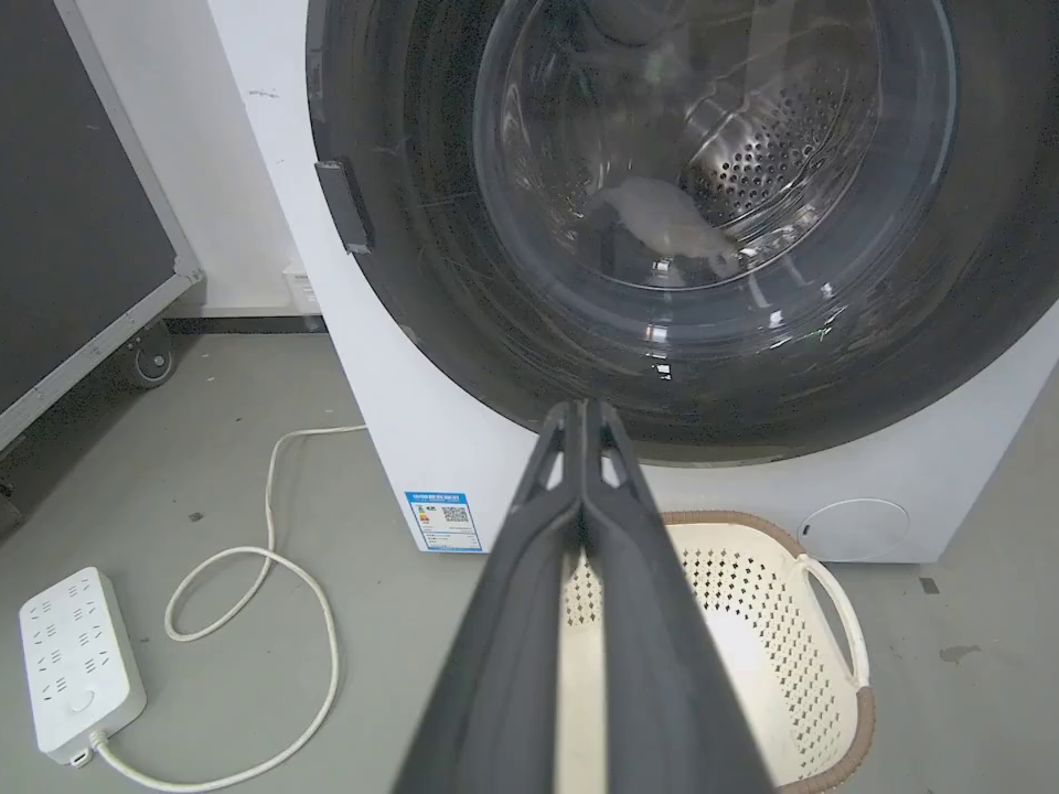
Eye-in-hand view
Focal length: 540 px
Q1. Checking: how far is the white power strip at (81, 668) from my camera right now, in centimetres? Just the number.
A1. 57

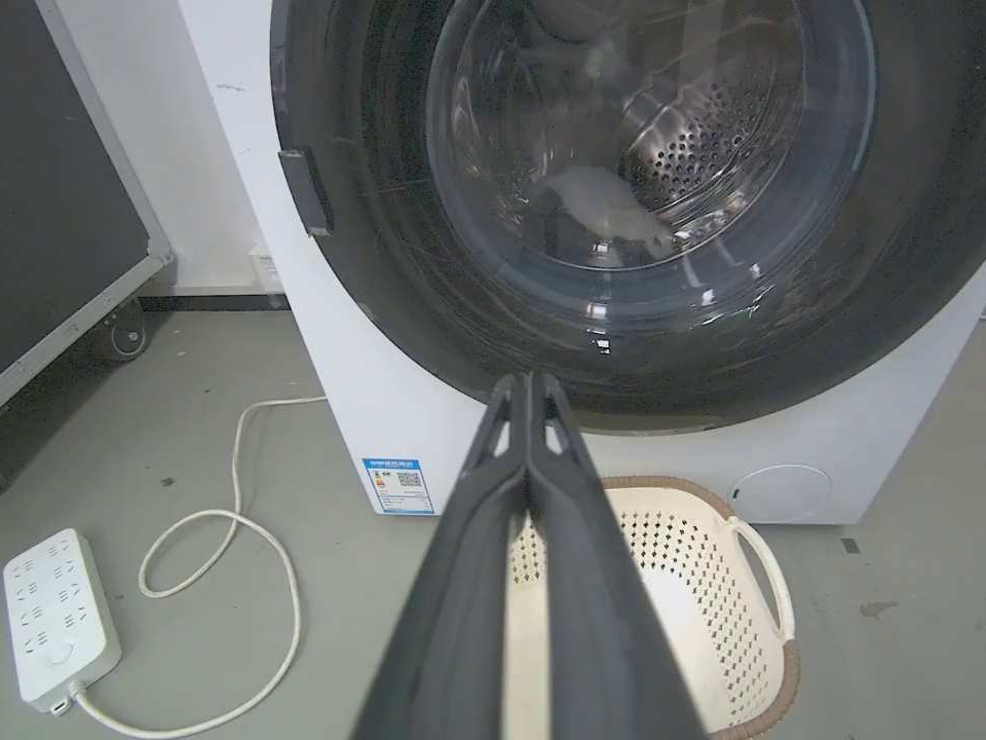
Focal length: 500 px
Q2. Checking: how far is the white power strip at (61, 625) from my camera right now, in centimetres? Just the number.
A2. 57

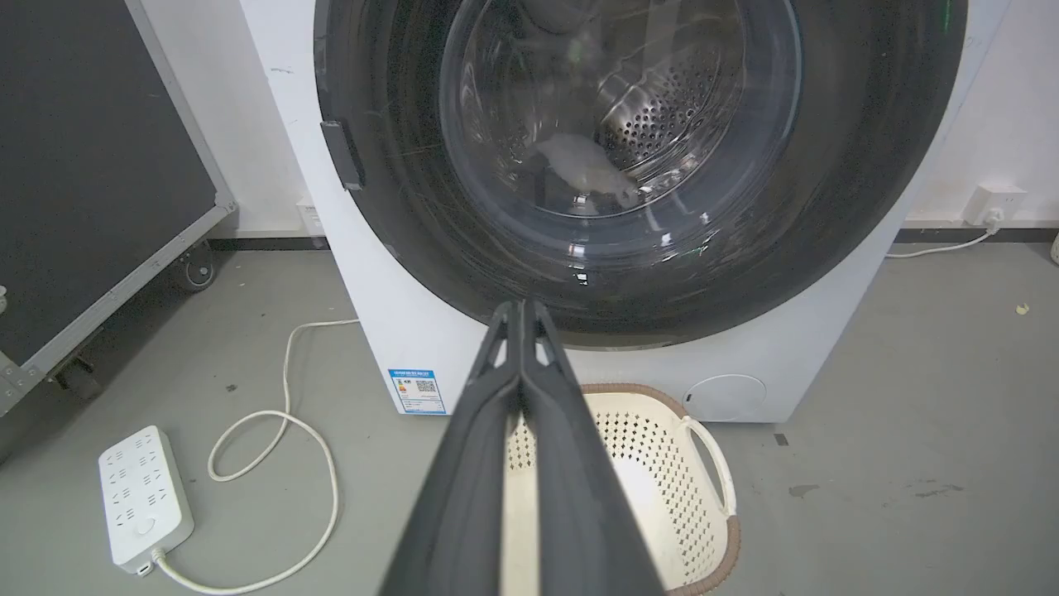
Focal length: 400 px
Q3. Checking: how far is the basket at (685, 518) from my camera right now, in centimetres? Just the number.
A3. 49

